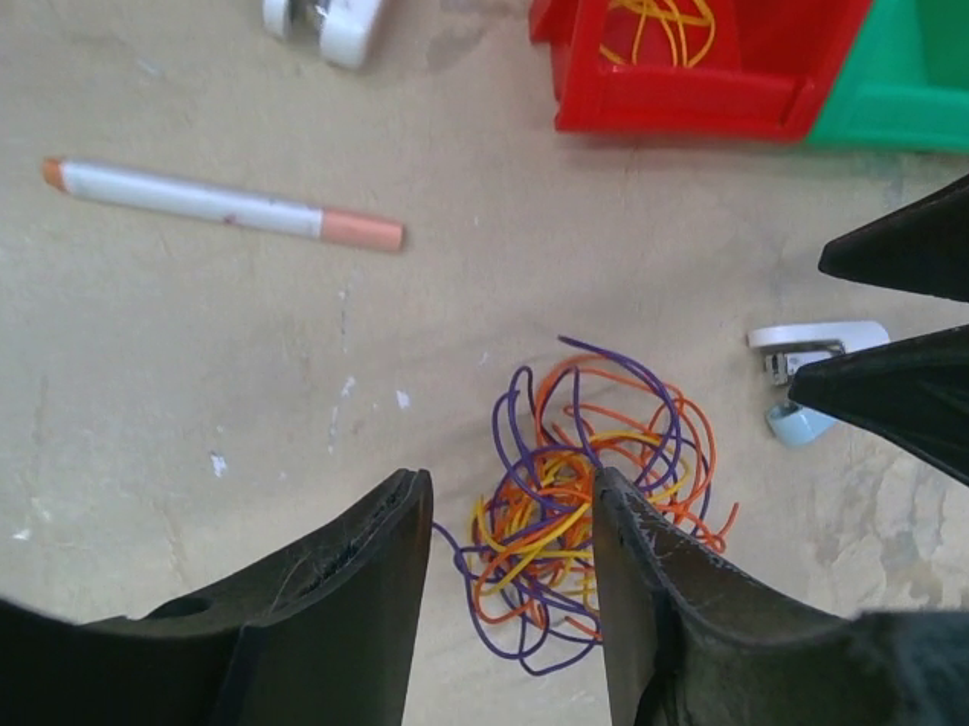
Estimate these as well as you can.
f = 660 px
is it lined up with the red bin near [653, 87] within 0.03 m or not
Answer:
no
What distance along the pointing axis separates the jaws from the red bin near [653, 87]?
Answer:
18.1 cm.
